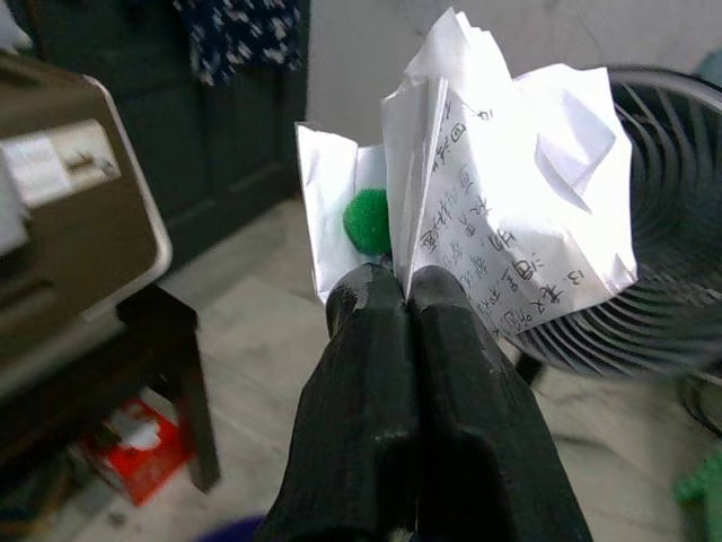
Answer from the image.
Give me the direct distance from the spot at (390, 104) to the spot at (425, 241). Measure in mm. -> 35
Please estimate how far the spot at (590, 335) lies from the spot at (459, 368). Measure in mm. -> 397
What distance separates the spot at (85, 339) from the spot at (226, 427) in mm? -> 492
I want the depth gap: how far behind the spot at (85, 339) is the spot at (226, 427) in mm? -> 423
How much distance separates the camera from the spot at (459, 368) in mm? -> 64
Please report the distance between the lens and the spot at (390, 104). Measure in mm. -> 115
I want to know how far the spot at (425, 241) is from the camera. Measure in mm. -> 118
